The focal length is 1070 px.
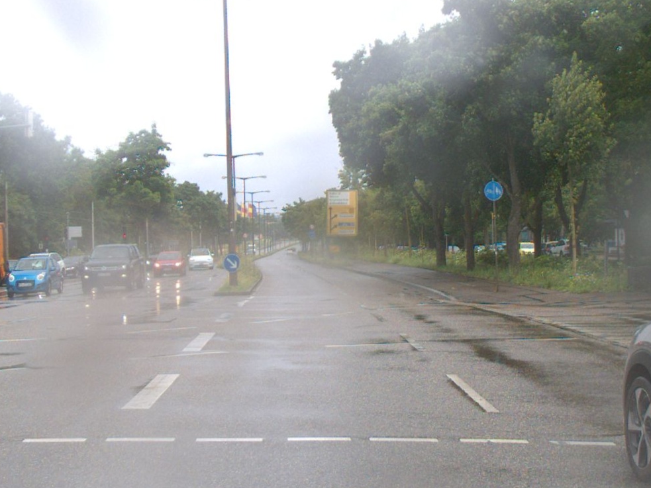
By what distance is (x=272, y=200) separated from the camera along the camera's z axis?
36429 mm

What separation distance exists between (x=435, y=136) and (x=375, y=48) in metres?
18.9

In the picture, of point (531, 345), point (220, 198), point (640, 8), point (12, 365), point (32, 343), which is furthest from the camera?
point (640, 8)

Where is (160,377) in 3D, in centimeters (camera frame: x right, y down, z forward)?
(-188, 145, 1219)

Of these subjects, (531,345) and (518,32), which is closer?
(531,345)

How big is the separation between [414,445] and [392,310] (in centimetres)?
1692

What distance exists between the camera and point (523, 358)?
46.5 feet

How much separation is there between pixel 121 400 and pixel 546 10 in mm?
33336

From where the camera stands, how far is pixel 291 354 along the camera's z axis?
15.1 meters

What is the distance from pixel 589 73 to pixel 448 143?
6116 mm

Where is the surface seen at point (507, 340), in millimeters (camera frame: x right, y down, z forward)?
(2818, 1431, 16575)

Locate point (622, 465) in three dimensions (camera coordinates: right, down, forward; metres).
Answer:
(2.11, 1.50, 7.64)

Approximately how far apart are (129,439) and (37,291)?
3350 centimetres

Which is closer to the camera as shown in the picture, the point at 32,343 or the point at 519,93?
the point at 32,343

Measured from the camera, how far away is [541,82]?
42.4 meters

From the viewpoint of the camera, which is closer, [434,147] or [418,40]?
[434,147]

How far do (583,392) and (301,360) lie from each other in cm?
406

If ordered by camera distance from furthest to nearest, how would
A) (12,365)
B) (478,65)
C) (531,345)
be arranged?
(478,65) → (531,345) → (12,365)

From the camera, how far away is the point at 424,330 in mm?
18587

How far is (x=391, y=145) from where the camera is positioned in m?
52.3

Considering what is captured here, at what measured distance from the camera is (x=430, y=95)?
168 ft

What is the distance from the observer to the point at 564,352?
14.8 meters

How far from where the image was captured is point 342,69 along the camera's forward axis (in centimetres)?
6298
